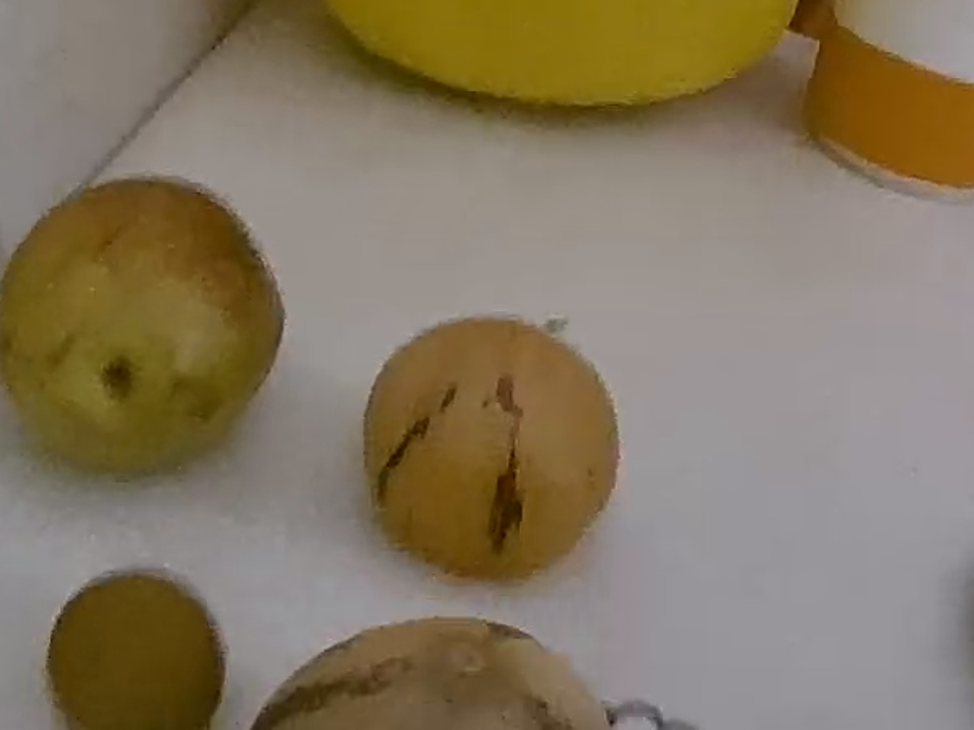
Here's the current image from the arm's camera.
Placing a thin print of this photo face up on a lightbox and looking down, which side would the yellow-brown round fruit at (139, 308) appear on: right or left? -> Left
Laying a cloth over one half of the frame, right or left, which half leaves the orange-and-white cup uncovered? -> Left
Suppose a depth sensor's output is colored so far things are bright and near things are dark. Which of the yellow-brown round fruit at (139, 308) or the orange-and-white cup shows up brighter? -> The orange-and-white cup
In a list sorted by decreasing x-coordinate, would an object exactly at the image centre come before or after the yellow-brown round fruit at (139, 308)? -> Before
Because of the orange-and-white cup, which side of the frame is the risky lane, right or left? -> Right
